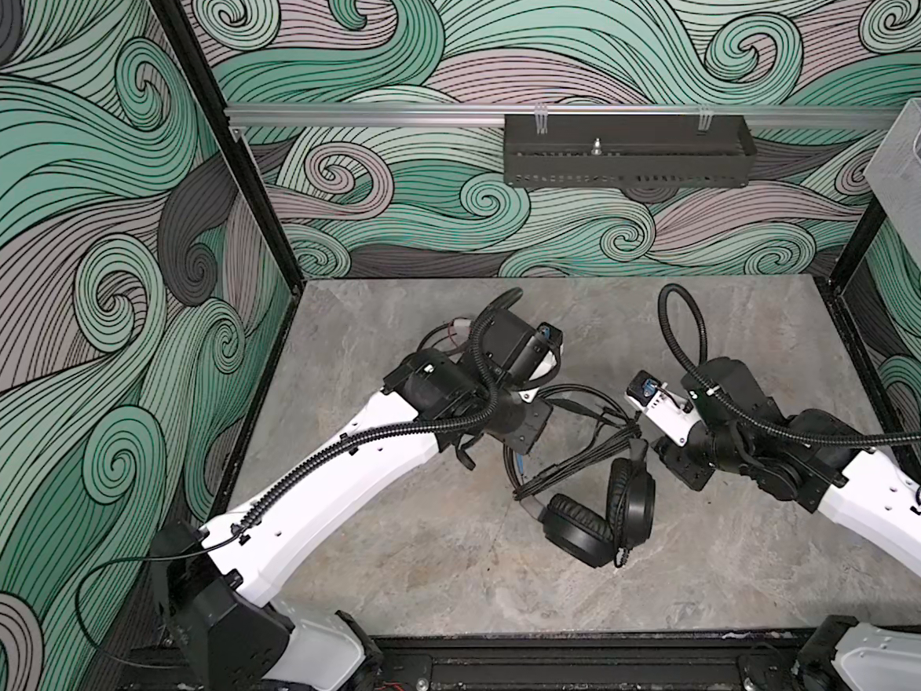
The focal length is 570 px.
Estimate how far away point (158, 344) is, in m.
0.844
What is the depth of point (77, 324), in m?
0.698
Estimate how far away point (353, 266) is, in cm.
126.0
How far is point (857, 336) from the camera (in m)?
1.228
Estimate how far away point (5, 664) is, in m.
0.597
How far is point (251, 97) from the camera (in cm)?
97.4
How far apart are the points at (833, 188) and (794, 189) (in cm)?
7.3
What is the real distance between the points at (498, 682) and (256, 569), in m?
0.491
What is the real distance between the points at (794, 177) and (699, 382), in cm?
71.9
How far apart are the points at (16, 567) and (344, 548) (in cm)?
37.7
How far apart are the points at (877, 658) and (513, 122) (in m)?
0.883
